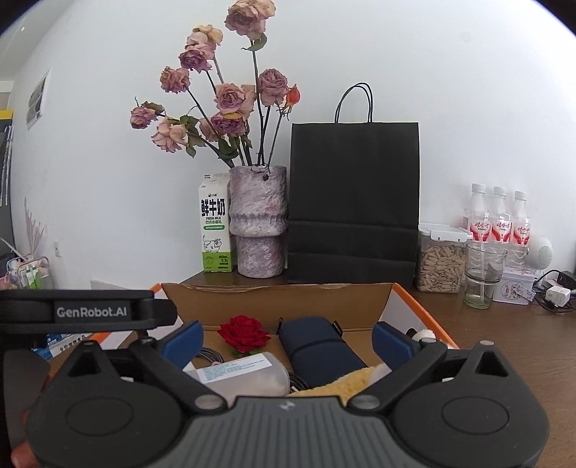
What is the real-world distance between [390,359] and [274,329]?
0.863ft

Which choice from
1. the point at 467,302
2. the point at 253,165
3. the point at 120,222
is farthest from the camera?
the point at 120,222

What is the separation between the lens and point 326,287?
1.127 ft

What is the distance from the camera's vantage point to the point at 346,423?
0.158 ft

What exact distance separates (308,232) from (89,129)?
1.047m

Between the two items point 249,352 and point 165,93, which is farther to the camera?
point 165,93

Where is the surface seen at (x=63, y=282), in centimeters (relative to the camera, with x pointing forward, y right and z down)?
(112.6, -129.0, 12.6)

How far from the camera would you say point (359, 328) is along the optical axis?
0.358 meters

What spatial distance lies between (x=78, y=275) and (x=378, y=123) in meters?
1.405

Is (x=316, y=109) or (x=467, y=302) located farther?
(x=316, y=109)

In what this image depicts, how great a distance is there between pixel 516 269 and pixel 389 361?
0.523m

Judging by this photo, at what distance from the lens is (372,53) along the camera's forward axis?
1.543 feet

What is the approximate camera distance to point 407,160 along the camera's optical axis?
16.66 inches

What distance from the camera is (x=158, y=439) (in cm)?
4.0

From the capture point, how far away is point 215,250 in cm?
61.5

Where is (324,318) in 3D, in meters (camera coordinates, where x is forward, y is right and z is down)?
(0.343, 0.047, 0.075)

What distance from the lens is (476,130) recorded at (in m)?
0.447
